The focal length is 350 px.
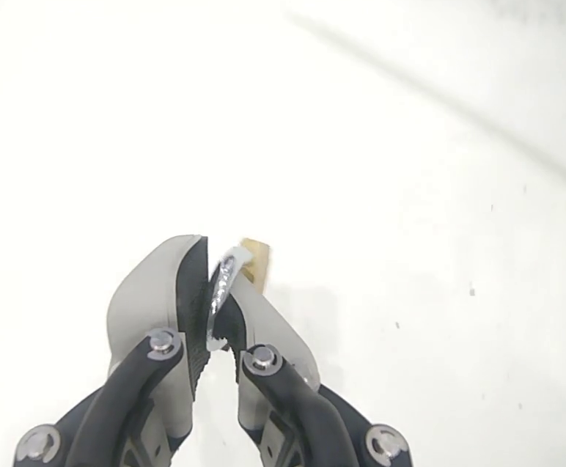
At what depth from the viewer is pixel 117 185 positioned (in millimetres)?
203

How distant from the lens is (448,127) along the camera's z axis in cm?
22.1

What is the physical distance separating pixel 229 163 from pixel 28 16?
0.176 m

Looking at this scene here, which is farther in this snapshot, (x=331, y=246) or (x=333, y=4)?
(x=333, y=4)

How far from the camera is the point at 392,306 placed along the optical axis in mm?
202

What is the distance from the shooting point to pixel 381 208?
0.211m

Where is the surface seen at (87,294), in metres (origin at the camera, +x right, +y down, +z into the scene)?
(-0.116, 0.035, 0.190)

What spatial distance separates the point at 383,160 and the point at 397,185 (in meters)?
0.017

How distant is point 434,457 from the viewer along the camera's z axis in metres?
0.191

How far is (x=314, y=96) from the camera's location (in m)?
0.219

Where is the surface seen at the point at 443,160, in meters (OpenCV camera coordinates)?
(0.089, -0.040, 0.217)

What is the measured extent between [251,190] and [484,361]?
15.9 centimetres

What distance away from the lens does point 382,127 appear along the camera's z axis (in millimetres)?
218

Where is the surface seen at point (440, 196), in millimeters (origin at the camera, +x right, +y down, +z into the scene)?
(87, -20, 214)

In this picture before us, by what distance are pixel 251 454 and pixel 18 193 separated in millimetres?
212

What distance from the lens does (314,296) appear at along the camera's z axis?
0.657 ft

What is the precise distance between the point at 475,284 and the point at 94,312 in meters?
0.217

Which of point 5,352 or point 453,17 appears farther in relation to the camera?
point 453,17

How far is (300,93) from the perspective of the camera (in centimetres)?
21.9

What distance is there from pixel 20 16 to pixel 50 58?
0.141 feet

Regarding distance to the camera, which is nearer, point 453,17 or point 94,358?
point 94,358
